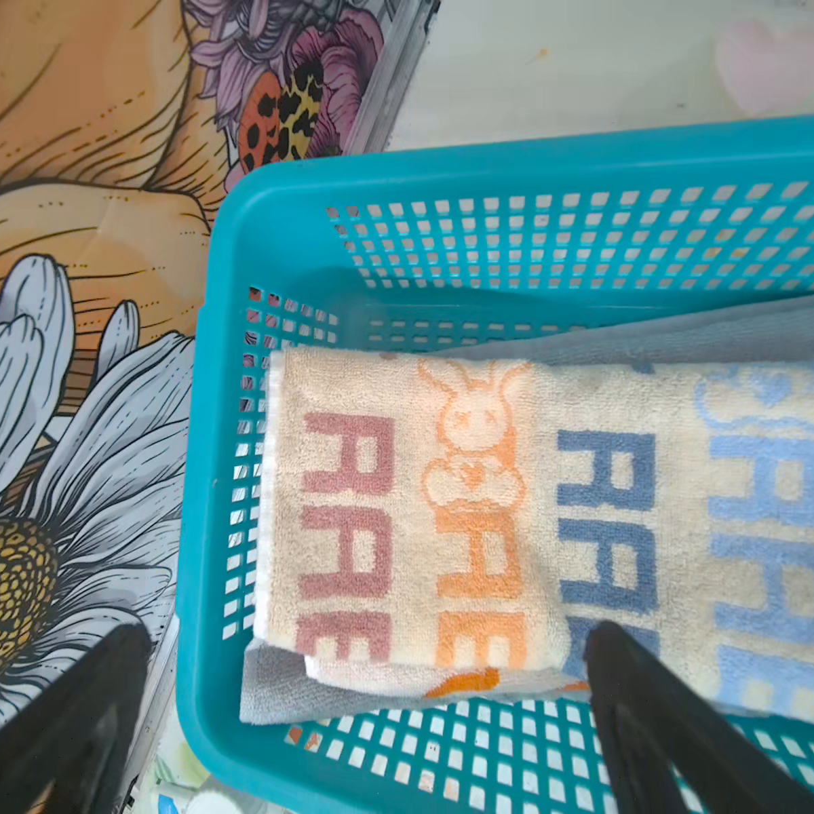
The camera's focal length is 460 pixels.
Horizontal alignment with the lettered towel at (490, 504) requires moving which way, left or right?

right

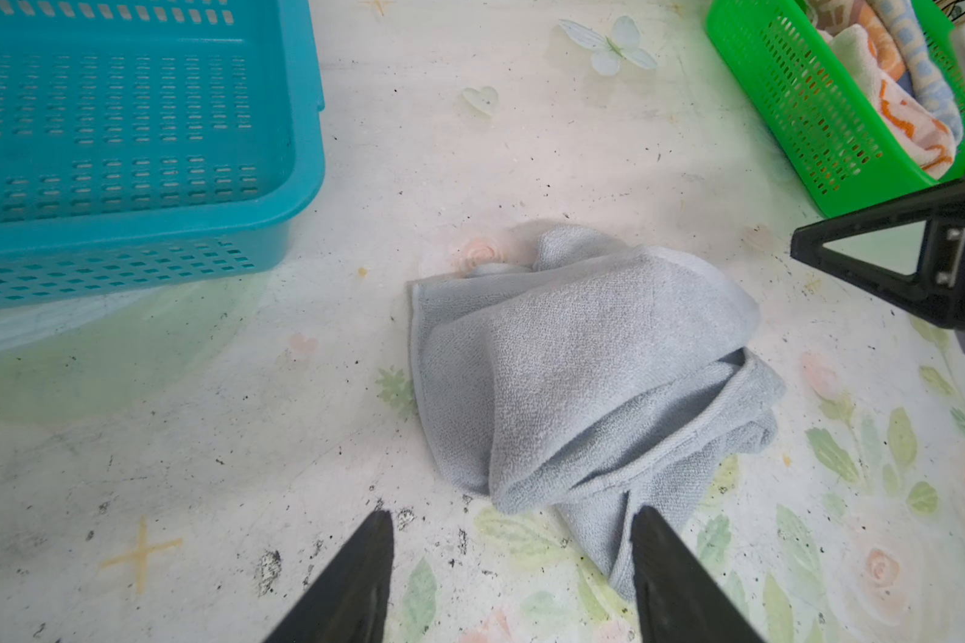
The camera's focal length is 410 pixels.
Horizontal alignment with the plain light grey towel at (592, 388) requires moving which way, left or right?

right

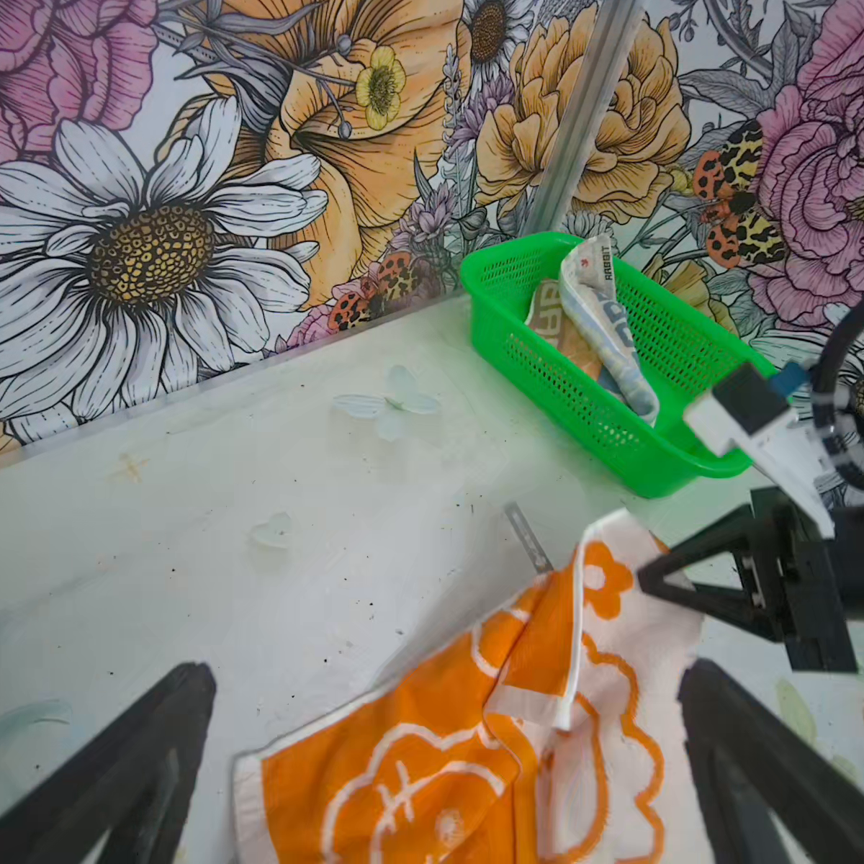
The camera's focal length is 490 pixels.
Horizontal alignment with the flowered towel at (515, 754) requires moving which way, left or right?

right

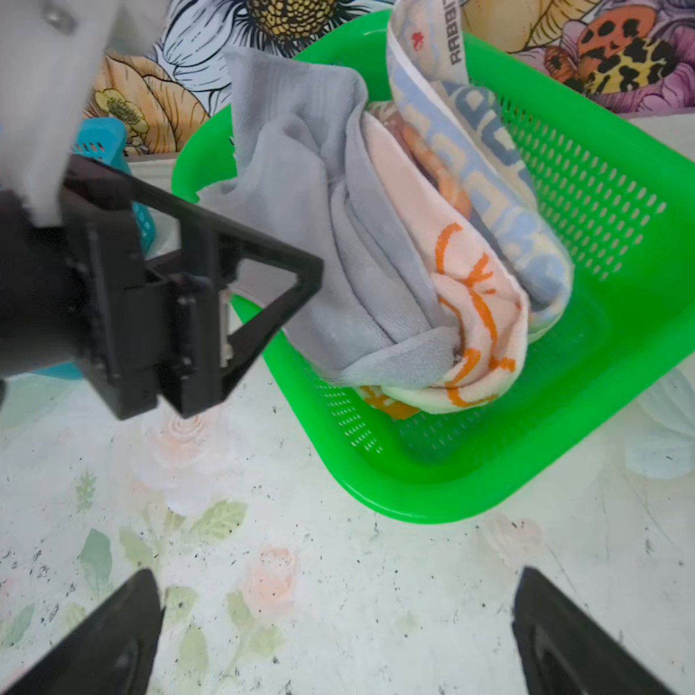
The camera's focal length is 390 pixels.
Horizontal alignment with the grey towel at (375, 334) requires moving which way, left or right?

right

